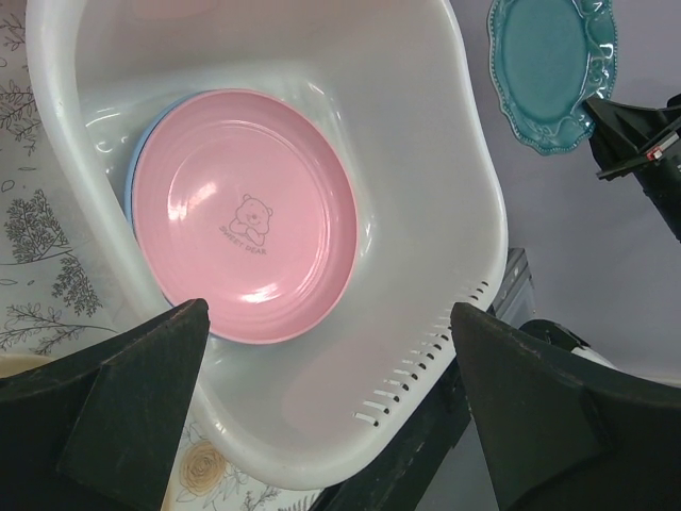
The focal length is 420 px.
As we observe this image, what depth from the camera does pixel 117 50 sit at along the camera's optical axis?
23.9 cm

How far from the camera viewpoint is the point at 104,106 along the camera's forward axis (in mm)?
278

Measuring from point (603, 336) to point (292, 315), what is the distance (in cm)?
72.7

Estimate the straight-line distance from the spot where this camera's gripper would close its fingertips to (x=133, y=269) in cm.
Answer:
7.5

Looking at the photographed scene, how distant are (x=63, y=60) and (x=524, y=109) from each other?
421 millimetres

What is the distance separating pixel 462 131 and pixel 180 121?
0.816 feet

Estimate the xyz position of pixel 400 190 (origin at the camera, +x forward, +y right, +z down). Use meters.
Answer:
(0.441, 0.072, -0.073)

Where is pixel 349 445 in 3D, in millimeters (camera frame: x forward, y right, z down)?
(227, 10, 102)

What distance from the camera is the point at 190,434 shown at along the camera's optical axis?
1.022 ft

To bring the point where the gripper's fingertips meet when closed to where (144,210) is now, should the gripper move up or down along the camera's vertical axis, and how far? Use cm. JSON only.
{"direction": "up", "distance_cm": 5.1}

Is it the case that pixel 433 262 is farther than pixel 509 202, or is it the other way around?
pixel 509 202

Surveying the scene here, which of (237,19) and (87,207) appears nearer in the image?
(87,207)

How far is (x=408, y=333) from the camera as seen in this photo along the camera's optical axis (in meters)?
0.329

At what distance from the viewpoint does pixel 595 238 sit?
72.5 centimetres

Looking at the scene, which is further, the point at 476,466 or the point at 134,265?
the point at 476,466

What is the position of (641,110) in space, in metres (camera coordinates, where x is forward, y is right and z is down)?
(0.462, 0.346, -0.167)

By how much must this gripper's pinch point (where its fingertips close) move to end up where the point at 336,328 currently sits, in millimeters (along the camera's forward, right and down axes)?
(226, 5, 44)

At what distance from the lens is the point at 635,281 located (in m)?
0.718

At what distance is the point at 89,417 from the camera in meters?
0.078

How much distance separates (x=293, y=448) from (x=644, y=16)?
704 millimetres

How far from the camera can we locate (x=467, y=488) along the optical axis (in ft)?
1.966

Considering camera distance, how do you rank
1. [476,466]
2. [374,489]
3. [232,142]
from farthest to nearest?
[476,466], [374,489], [232,142]

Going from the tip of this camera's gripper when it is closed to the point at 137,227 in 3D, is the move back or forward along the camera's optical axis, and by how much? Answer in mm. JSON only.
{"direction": "forward", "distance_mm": 115}

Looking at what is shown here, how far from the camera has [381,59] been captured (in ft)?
1.269

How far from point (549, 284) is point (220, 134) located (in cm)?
72.6

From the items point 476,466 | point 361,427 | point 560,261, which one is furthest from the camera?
point 560,261

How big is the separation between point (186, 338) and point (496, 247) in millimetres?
327
